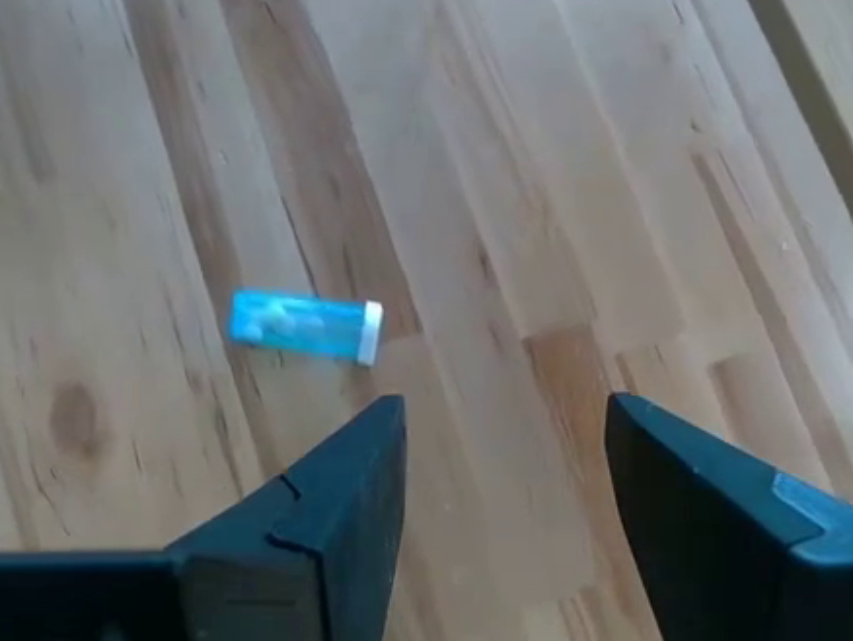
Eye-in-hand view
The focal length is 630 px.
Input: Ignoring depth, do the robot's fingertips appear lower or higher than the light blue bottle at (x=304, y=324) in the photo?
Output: lower
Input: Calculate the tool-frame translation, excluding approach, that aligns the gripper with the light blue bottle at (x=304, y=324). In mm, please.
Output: 76 mm left / 45 mm down
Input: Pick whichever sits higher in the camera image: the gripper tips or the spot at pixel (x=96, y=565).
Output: the gripper tips
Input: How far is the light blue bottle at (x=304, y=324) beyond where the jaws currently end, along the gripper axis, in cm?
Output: 15.8 cm
